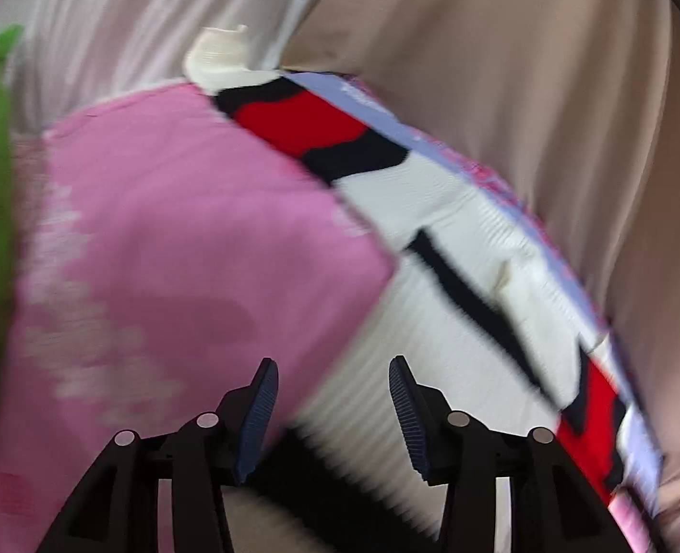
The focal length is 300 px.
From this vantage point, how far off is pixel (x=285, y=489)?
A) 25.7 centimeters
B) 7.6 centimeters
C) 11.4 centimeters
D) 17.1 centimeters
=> C
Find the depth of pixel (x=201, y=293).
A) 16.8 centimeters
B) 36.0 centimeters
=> A
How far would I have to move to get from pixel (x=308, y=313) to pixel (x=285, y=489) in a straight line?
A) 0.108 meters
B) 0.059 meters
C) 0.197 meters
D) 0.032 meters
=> A
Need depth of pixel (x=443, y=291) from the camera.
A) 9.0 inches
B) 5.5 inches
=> A
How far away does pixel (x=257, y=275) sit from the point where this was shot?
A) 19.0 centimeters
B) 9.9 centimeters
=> A
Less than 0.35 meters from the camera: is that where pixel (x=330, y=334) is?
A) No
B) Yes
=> B
